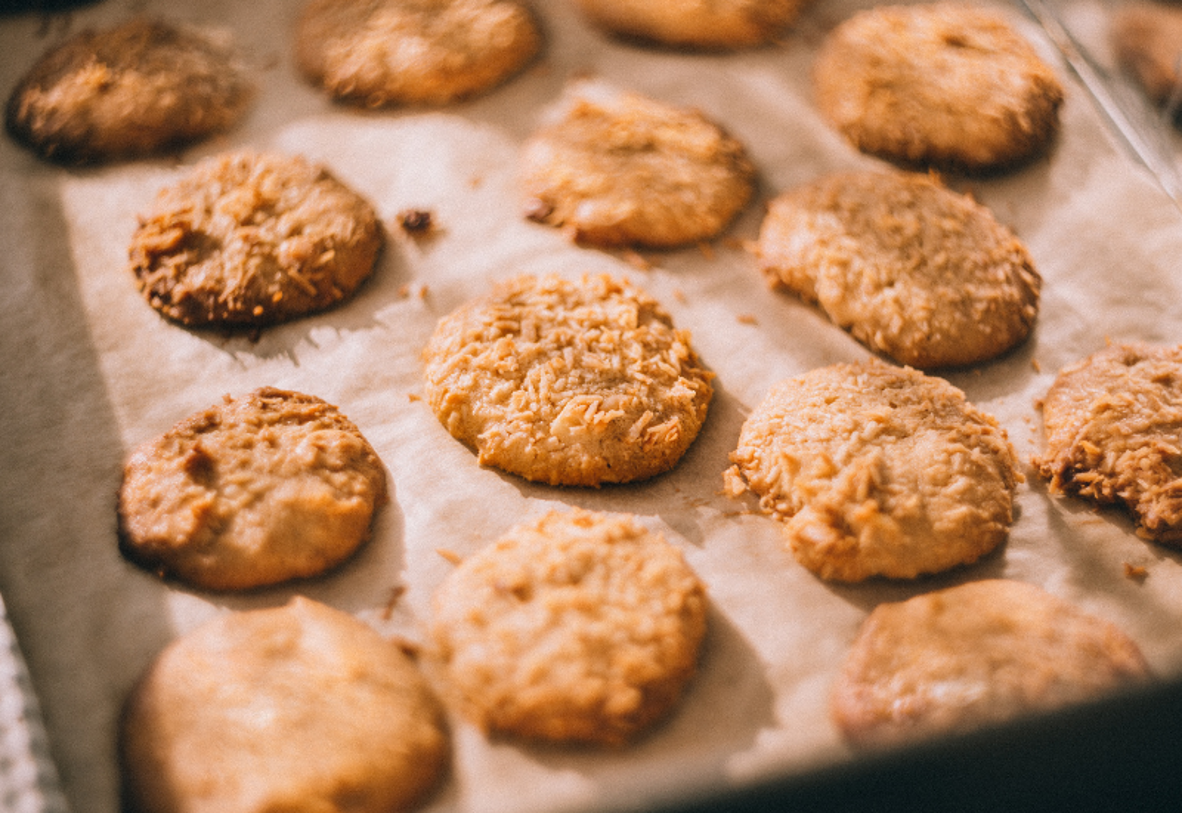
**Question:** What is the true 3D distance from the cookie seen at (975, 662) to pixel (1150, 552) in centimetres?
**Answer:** Approximately 6.5 cm.

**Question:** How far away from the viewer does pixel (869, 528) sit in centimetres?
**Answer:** Maybe 22.6 cm.

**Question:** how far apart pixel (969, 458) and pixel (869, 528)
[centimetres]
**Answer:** It comes to 3.3 cm.

